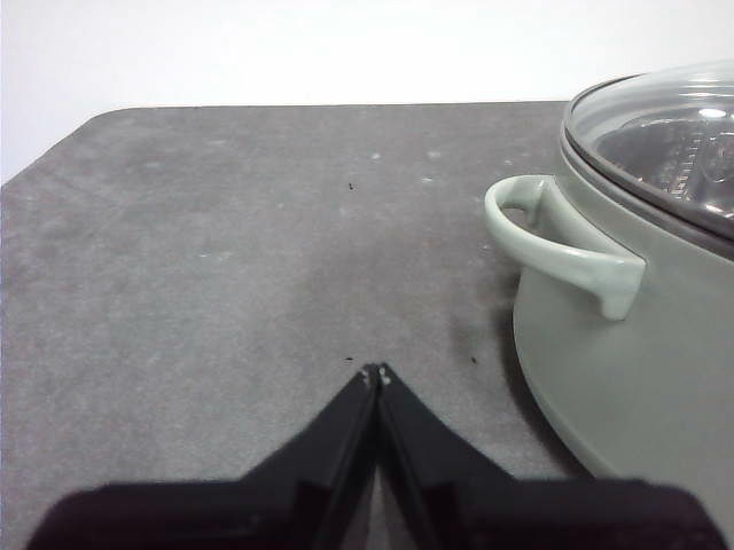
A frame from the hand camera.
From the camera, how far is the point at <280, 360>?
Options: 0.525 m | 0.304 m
0.304 m
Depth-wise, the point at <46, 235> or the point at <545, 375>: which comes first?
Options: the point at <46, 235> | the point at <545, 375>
the point at <545, 375>
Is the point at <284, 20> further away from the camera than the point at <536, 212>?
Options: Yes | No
Yes
